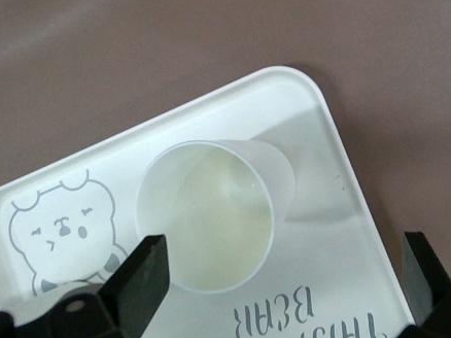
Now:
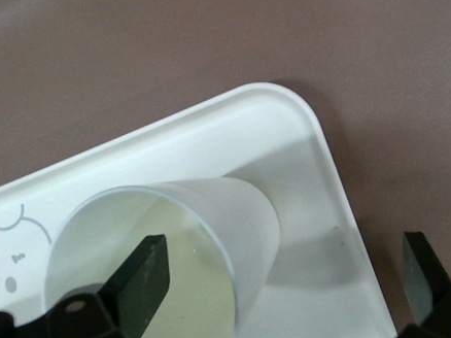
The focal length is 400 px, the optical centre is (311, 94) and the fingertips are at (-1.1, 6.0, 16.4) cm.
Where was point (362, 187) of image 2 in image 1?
[358, 144]
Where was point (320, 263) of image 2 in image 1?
[327, 202]
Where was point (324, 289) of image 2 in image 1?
[330, 223]
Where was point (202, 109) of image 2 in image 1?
[230, 88]
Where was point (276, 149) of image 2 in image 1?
[290, 118]
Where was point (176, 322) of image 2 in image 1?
[221, 245]
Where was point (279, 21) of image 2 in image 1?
[289, 17]
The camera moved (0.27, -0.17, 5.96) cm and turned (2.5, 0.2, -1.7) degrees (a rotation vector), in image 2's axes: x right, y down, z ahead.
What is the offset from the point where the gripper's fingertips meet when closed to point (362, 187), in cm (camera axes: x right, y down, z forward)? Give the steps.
In image 1: (358, 144)
Lens distortion: small
Corrected for the turn = (358, 144) rotated by (-2.5, -0.2, 1.7) degrees = (355, 163)
Shift in y = 163 - 187 = -24 px
Pixels from centre = 163 - 94 = 69 px
Depth = (focal length × move down - pixels from centre × move ahead) / shift = (400 × (-0.17) - 69 × 5.96) / (-24) = (-68 - 411.24) / (-24) = -479.24 / (-24) = 20.0 cm
Right of the camera = (x - centre x) × depth / focal length = (362 - 311) × 20.0 / 400 = 2.5 cm
Down from the camera = (y - centre y) × depth / focal length = (187 - 94) × 20.0 / 400 = 4.7 cm
From the fingertips = (right, down, depth) - fingertips = (2.5, 4.7, 20.0) - (-1.1, 6.0, 16.4) = (3.6, -1.3, 3.6) cm
Between the fingers? no
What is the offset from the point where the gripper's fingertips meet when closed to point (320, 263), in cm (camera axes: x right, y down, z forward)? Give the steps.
In image 1: (327, 202)
Lens distortion: small
Corrected for the turn = (327, 202) rotated by (-2.5, -0.2, 1.7) degrees = (322, 221)
Shift in y = 221 - 263 = -42 px
Pixels from centre = 221 - 94 = 127 px
Depth = (focal length × move down - pixels from centre × move ahead) / shift = (400 × (-0.17) - 127 × 5.96) / (-42) = (-68 - 756.92) / (-42) = -824.92 / (-42) = 19.6 cm
Right of the camera = (x - centre x) × depth / focal length = (320 - 311) × 19.6 / 400 = 0.4 cm
Down from the camera = (y - centre y) × depth / focal length = (263 - 94) × 19.6 / 400 = 8.3 cm
From the fingertips = (right, down, depth) - fingertips = (0.4, 8.3, 19.6) - (-1.1, 6.0, 16.4) = (1.5, 2.3, 3.2) cm
Between the fingers? no
